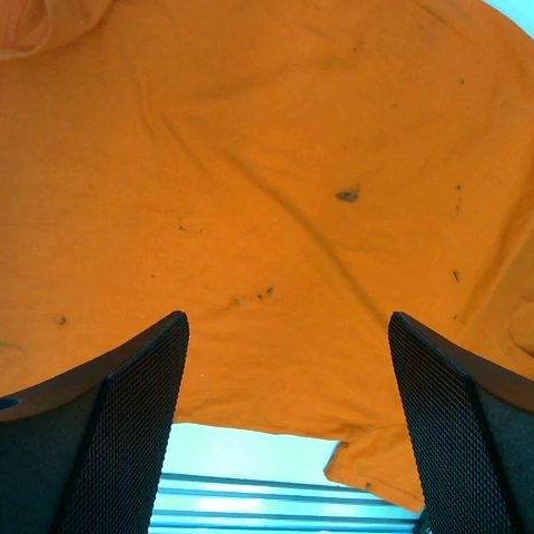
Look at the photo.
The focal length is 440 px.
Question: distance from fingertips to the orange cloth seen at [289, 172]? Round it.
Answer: About 22 cm.

